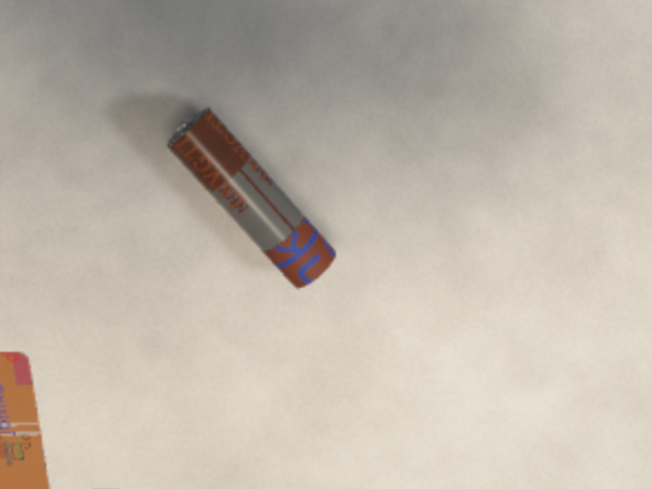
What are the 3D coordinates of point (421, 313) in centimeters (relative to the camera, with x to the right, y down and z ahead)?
(2.6, 1.9, 27.8)

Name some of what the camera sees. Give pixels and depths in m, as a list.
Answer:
- battery (250,198): 0.250 m

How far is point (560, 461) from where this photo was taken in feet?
0.97

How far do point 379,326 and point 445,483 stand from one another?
0.182 feet

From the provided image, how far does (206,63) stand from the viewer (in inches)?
9.94

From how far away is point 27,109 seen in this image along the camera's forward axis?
257 mm

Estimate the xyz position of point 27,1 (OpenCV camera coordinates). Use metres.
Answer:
(-0.072, -0.059, 0.247)

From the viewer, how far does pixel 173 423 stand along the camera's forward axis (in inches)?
11.43

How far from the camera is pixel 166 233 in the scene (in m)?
0.27

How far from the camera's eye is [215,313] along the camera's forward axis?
0.911 ft

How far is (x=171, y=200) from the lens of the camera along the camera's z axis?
0.27 metres

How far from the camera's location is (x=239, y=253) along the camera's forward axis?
271mm
